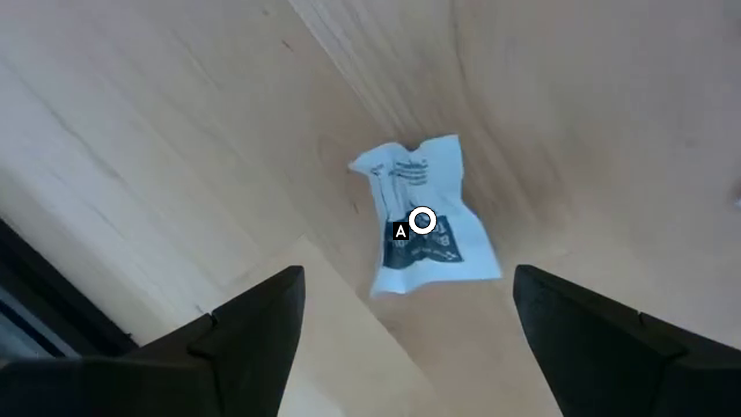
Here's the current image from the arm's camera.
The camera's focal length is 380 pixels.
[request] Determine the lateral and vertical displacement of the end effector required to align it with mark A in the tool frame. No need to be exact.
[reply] right 6 mm, then up 11 mm
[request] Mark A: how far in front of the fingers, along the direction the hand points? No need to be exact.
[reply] 18 mm
